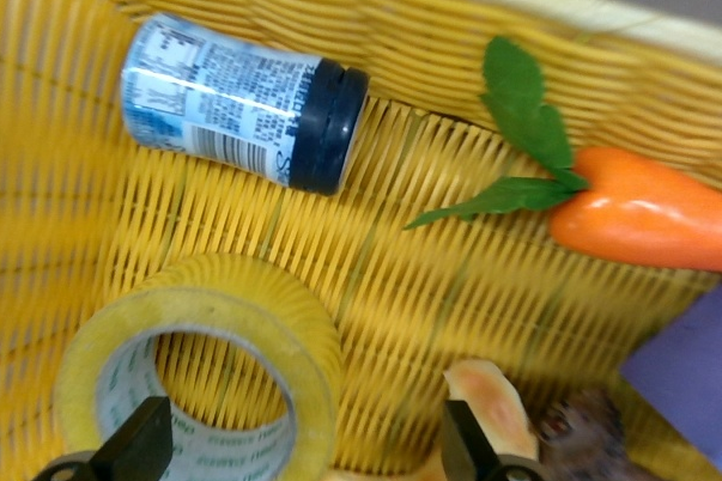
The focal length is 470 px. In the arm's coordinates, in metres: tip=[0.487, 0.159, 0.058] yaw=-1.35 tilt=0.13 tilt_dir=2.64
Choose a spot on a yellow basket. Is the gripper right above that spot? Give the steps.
Yellow basket: at (82, 211)
Going straight down, the gripper lands at: (315, 393)
Gap right in the image: about -0.107 m
Gap up in the image: about 0.064 m
Image right, in the arm's axes = (cos(yaw), sin(yaw)) = (cos(-1.35), sin(-1.35)) = (0.219, -0.976)
Image up, in the arm's axes = (-sin(yaw), cos(yaw)) = (0.976, 0.219)
Move = gap right * image right + gap up * image up = -0.107 * (0.219, -0.976) + 0.064 * (0.976, 0.219) = (0.039, 0.118) m
Goal = tip + move = (0.487, 0.159) + (0.039, 0.118) = (0.526, 0.277) m
Distance to move = sqrt(0.039^2 + 0.118^2) = 0.124 m
Lined up (within 0.02 m)? 0.124 >= 0.02, so no
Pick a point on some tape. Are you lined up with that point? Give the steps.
Tape: at (228, 476)
Going straight down, the gripper lands at: (315, 393)
Gap right in the image: about -0.043 m
Gap up in the image: about -0.053 m
Image right, in the arm's axes = (cos(yaw), sin(yaw)) = (cos(-1.35), sin(-1.35)) = (0.219, -0.976)
Image up, in the arm's axes = (-sin(yaw), cos(yaw)) = (0.976, 0.219)
Move = gap right * image right + gap up * image up = -0.043 * (0.219, -0.976) + (-0.053) * (0.976, 0.219) = (-0.061, 0.030) m
Goal = tip + move = (0.487, 0.159) + (-0.061, 0.030) = (0.426, 0.189) m
Distance to move = sqrt((-0.061)^2 + 0.030^2) = 0.068 m
Lined up (within 0.02 m)? 0.068 >= 0.02, so no
